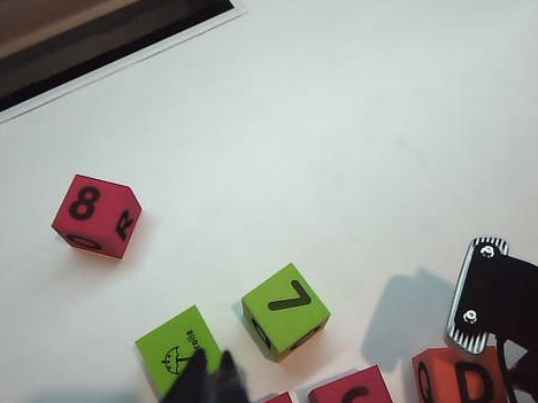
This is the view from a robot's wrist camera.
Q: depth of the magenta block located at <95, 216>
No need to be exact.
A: 44 cm, roughly.
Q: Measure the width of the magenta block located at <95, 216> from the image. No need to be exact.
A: Close to 7 cm.
